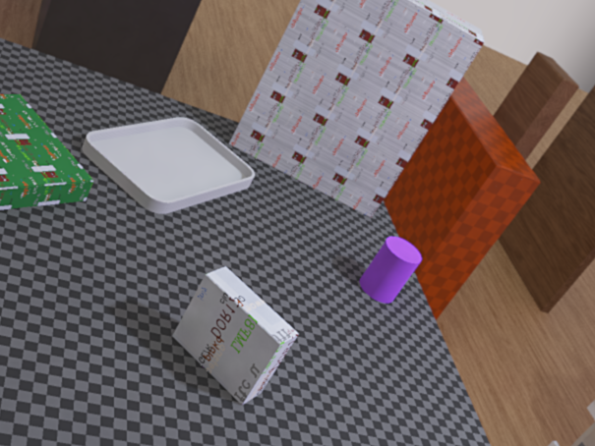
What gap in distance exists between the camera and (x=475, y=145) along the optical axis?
2209 mm

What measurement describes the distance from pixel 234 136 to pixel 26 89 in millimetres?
256

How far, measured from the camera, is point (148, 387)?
0.629m

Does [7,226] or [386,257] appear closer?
[7,226]

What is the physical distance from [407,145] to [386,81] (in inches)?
3.42

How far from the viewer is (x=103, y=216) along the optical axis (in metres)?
0.779

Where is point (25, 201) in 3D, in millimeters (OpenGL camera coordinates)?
(-248, 19, -730)

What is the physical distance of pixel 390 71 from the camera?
949 millimetres

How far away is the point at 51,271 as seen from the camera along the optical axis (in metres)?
0.683

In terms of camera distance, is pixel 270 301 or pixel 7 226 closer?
pixel 7 226

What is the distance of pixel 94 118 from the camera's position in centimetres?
92.0

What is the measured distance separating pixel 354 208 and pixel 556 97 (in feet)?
4.922

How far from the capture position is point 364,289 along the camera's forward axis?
2.930ft

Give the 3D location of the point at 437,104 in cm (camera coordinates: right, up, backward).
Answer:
(16.8, 14.2, -96.1)

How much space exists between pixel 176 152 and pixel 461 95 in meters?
1.674

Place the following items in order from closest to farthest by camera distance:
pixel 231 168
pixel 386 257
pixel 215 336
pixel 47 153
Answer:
pixel 215 336 < pixel 47 153 < pixel 386 257 < pixel 231 168

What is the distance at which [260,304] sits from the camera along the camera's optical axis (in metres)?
0.654

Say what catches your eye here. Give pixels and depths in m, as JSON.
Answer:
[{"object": "box", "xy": [355, 83], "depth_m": 0.962}, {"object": "cylinder", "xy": [389, 269], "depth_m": 0.870}, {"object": "tray", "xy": [167, 163], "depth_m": 0.909}]
